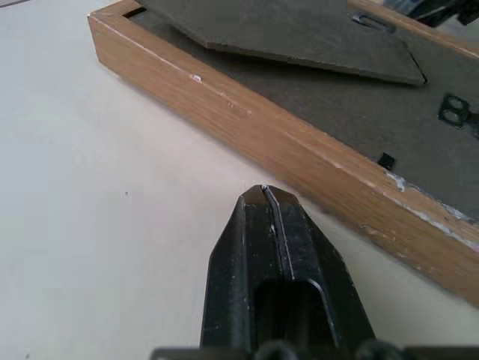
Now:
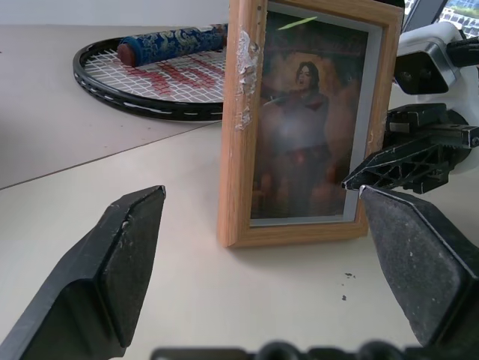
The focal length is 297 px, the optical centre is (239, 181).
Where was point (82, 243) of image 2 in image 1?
on the gripper
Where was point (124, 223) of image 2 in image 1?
on the gripper
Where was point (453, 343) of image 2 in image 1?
on the gripper
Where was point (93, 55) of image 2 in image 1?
out of view
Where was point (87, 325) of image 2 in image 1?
on the gripper
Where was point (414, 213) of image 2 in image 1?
on the gripper
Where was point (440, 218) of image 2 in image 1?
on the gripper
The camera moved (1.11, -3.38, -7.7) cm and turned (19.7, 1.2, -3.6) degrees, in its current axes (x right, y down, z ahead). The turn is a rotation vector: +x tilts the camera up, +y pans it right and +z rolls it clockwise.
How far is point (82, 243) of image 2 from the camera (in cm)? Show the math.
Same point in image 1: it moves with the camera, so can't triangulate
Depth ~ 6.6 cm
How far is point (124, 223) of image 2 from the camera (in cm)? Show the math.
Same point in image 1: it moves with the camera, so can't triangulate
Depth ~ 7.1 cm
